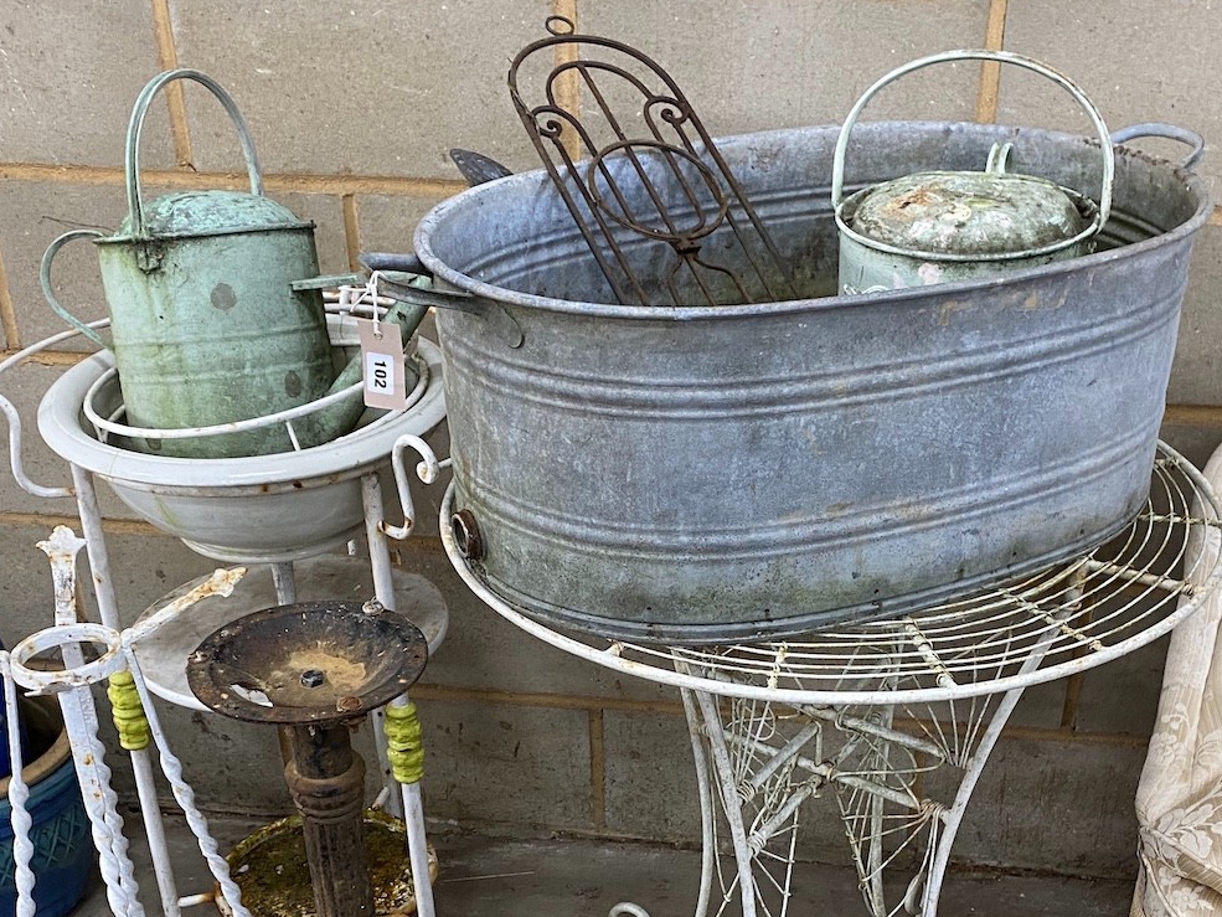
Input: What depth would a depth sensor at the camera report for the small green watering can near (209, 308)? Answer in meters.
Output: 1.96
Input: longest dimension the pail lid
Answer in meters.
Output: 0.22
